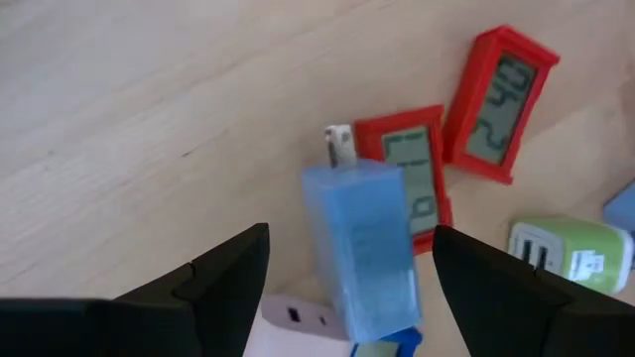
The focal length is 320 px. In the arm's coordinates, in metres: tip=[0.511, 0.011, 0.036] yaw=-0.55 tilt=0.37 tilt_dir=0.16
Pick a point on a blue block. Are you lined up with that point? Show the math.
Blue block: pixel (353, 194)
Spot straight below the gripper: (350, 238)
Offset right in the picture ≈ -0.003 m
Offset up in the picture ≈ 0.016 m
Picture right, in the arm's axes = (cos(yaw), sin(yaw)) = (cos(-0.55), sin(-0.55)) = (0.853, -0.523)
Picture up, in the arm's axes = (-sin(yaw), cos(yaw)) = (0.523, 0.853)
Move = offset right × picture right + offset up × picture up = -0.003 × (0.853, -0.523) + 0.016 × (0.523, 0.853) = (0.006, 0.015) m
Goal = tip + move = (0.511, 0.011) + (0.006, 0.015) = (0.517, 0.026) m
Distance to move = √(0.006² + 0.015²) = 0.016 m
Lined up (within 0.02 m)? 0.016 < 0.02, so yes
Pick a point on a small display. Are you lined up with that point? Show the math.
Small display: pixel (510, 85)
Spot straight below the gripper: (350, 238)
Offset right in the picture ≈ 0.085 m
Offset up in the picture ≈ 0.058 m
Picture right, in the arm's axes = (cos(yaw), sin(yaw)) = (cos(-0.55), sin(-0.55)) = (0.853, -0.523)
Picture up, in the arm's axes = (-sin(yaw), cos(yaw)) = (0.523, 0.853)
Move = offset right × picture right + offset up × picture up = 0.085 × (0.853, -0.523) + 0.058 × (0.523, 0.853) = (0.103, 0.005) m
Goal = tip + move = (0.511, 0.011) + (0.103, 0.005) = (0.614, 0.016) m
Distance to move = √(0.103² + 0.005²) = 0.103 m
Lined up (within 0.02 m)? 0.103 ≥ 0.02, so no
